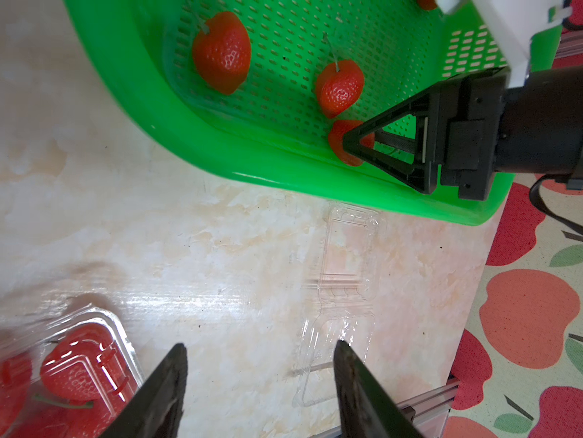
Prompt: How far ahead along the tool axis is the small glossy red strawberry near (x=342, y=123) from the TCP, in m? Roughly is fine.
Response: 0.18m.

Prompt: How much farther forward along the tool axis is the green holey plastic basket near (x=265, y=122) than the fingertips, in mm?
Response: 155mm.

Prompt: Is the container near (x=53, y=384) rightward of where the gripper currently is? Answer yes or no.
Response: No.

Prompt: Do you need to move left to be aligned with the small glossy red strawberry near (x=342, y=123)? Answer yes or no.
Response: No.

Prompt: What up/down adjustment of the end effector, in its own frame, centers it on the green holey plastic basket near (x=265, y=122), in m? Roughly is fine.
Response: 0.06m up.

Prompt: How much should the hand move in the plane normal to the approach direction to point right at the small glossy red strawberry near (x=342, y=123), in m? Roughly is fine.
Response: 0.08m right / 0.06m up.

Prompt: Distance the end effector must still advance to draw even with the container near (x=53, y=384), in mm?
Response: 23mm.

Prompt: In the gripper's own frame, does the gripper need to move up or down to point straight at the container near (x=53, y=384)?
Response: Down.

